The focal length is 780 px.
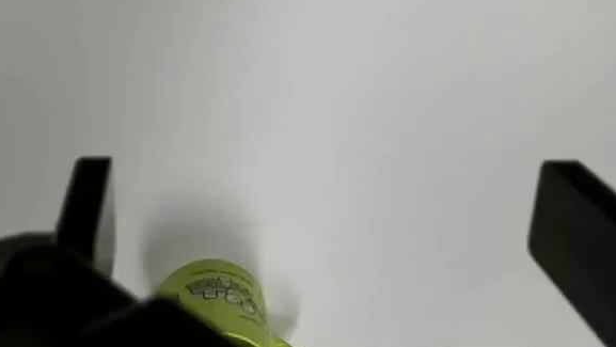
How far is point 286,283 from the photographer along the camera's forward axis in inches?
24.17

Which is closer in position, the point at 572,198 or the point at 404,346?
the point at 572,198

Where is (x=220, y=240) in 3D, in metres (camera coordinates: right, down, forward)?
(-0.066, 0.050, 0.591)

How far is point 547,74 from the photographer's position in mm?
578

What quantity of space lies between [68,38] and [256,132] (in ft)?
0.487

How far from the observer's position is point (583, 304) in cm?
15.5

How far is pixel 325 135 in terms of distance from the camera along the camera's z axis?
0.570 meters

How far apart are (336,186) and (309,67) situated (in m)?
0.094

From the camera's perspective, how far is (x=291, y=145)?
1.868ft

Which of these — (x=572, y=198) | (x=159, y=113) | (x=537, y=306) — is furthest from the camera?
(x=537, y=306)

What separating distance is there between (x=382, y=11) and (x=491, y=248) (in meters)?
0.206

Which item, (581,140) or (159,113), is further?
(581,140)

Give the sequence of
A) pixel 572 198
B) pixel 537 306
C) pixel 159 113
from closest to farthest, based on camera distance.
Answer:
pixel 572 198, pixel 159 113, pixel 537 306

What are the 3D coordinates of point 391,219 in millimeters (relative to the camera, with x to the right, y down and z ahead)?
(60, 33, 606)

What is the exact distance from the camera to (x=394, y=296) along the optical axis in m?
0.633

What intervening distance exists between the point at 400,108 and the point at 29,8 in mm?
269

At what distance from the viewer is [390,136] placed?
1.898 ft

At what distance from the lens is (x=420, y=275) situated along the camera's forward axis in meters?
0.629

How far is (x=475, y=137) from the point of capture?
1.932ft

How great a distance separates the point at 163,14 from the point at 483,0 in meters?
0.217

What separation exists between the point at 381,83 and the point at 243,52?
100 mm

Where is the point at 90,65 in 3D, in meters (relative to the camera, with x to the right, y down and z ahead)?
(-0.149, -0.074, 0.521)
